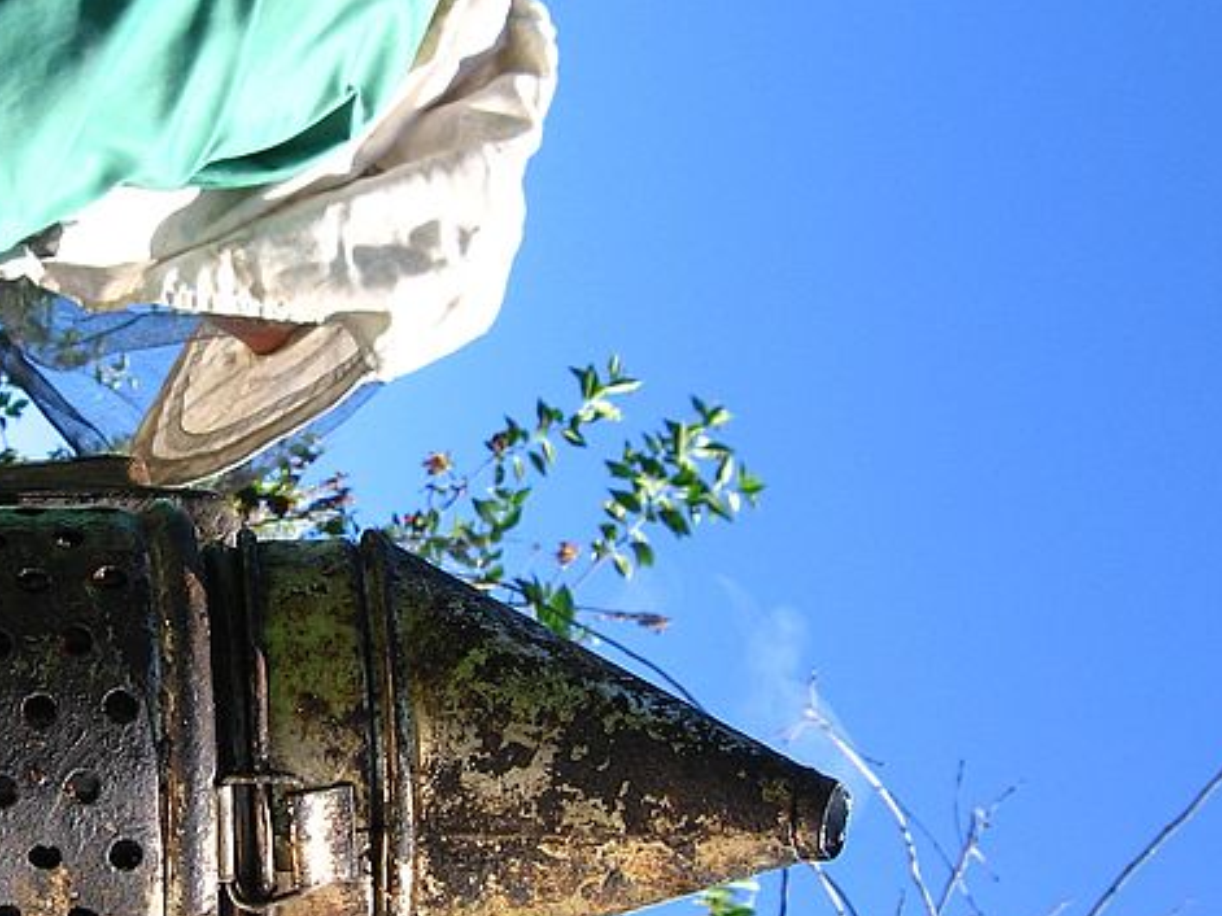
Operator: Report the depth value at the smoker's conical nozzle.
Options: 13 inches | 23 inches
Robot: 23 inches
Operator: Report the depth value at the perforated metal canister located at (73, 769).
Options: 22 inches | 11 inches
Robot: 22 inches
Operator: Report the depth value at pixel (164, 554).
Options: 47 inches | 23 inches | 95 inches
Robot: 23 inches
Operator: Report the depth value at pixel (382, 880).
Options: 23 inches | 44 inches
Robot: 23 inches
